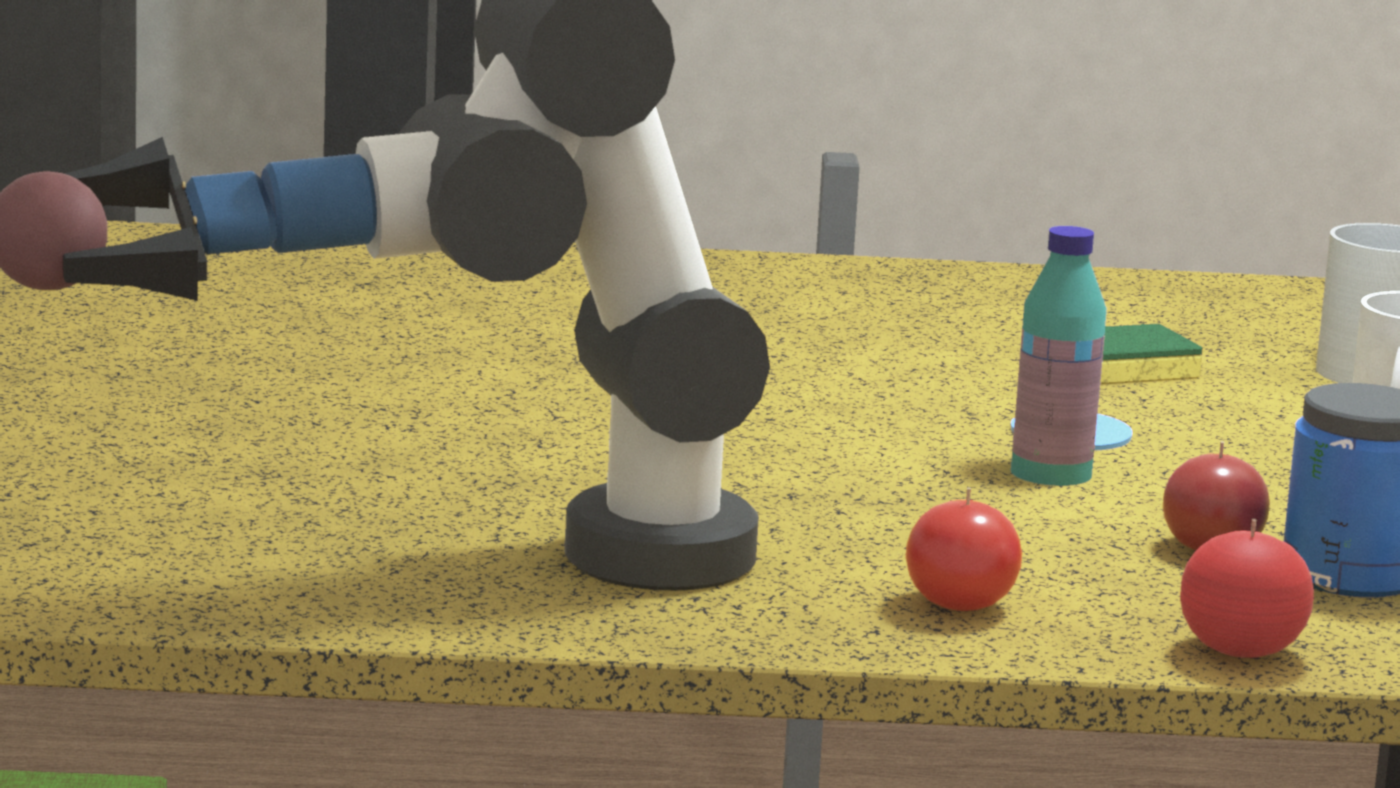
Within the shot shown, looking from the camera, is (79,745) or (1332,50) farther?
(1332,50)

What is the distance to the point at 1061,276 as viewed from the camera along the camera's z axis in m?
2.280

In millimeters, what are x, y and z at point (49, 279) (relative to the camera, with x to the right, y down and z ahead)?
(-361, -64, 1906)

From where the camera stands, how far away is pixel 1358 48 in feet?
17.587

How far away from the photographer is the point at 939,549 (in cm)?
203.2

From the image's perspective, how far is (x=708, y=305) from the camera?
2.030 m

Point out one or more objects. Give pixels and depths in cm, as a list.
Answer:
- bottle (1060, 366): 228.6 cm

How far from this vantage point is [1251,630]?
1976mm

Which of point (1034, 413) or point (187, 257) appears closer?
point (187, 257)

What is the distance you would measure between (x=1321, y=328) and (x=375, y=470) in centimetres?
77.4

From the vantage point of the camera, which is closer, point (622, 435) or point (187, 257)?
point (187, 257)

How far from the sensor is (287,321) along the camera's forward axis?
2605 mm

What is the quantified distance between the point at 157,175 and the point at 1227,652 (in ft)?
2.218

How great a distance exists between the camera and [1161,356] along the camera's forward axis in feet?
8.412

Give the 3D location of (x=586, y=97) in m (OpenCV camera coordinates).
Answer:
(-0.065, -0.170, 1.965)

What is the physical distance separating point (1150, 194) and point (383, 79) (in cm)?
150.0

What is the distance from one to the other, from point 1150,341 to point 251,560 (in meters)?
0.802

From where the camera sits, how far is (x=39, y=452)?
89.19 inches
